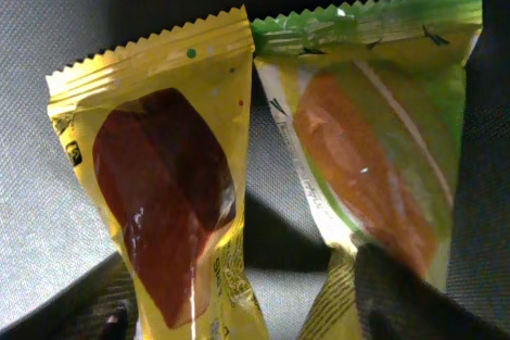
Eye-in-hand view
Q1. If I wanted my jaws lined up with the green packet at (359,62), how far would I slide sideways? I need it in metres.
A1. 0.028 m to the right.

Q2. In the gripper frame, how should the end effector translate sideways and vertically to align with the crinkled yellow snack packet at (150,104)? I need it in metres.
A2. 0.022 m to the left, then 0.045 m up.

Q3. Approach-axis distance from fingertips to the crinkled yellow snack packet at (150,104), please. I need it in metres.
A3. About 0.006 m.

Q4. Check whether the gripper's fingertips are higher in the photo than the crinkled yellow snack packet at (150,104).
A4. No.

